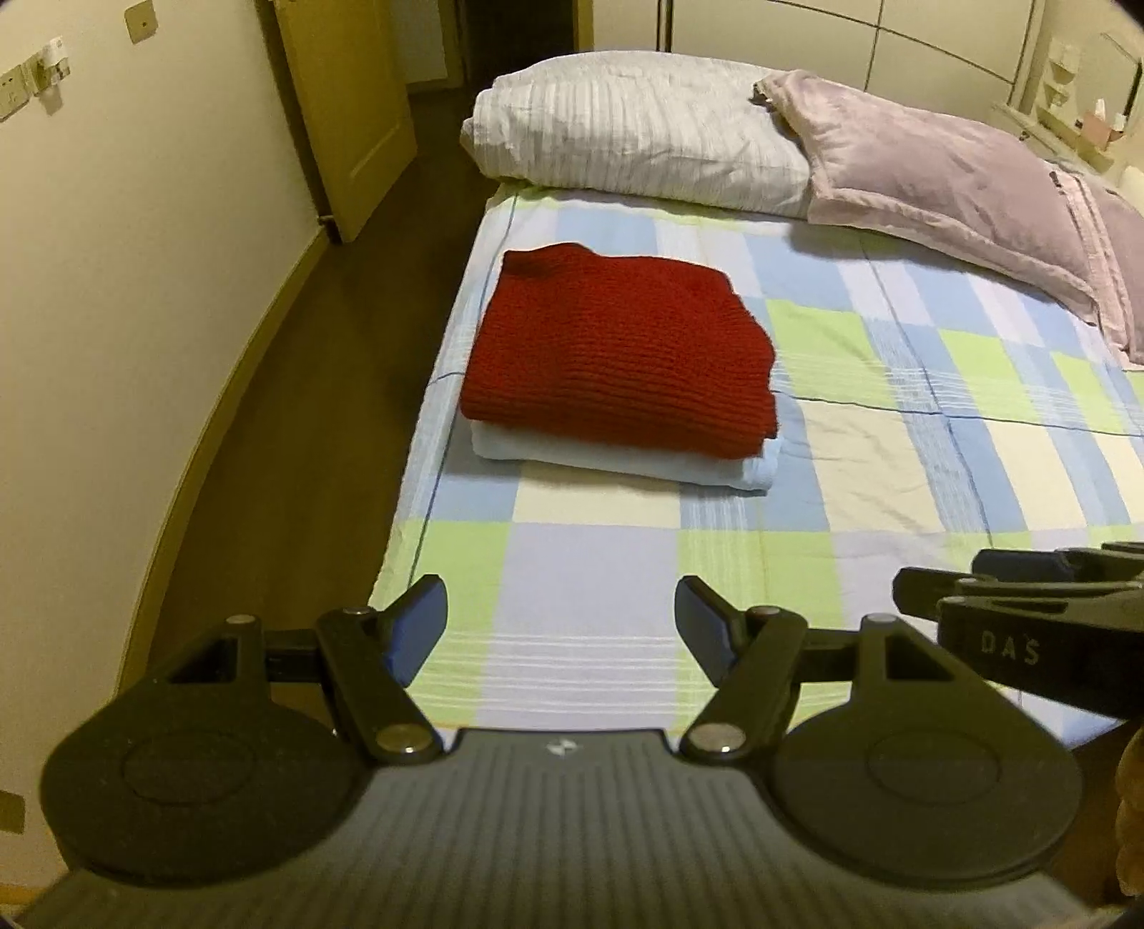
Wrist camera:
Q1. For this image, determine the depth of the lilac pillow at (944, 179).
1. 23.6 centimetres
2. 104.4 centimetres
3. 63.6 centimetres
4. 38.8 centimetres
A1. 3

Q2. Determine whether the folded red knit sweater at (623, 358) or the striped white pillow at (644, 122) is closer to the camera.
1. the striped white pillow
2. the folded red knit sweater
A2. 2

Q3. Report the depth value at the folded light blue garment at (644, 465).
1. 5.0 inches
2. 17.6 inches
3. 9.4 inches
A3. 2

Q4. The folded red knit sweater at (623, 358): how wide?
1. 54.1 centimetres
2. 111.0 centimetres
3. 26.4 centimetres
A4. 3

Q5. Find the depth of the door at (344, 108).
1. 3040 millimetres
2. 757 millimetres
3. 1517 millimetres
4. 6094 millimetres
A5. 3

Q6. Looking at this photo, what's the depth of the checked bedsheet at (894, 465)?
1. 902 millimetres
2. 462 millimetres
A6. 2

